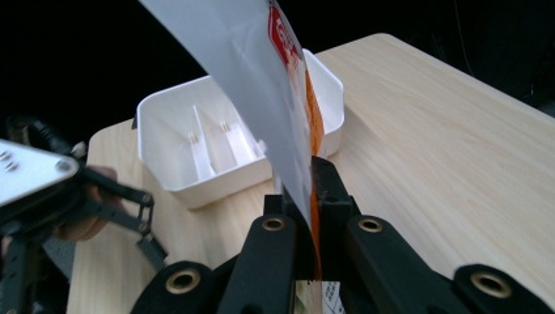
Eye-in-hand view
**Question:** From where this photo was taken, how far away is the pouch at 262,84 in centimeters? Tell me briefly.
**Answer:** About 6.9 cm.

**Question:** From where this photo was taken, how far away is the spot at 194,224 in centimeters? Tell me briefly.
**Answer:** About 33.4 cm.

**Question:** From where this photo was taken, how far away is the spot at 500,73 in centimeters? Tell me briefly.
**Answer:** About 112.0 cm.

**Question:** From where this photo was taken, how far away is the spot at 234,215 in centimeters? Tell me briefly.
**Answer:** About 33.4 cm.

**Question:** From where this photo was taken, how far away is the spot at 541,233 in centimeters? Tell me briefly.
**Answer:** About 26.4 cm.

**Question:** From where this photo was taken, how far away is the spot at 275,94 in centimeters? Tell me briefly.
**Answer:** About 7.2 cm.

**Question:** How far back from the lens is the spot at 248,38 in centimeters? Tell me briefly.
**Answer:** I'd say 6.8 cm.

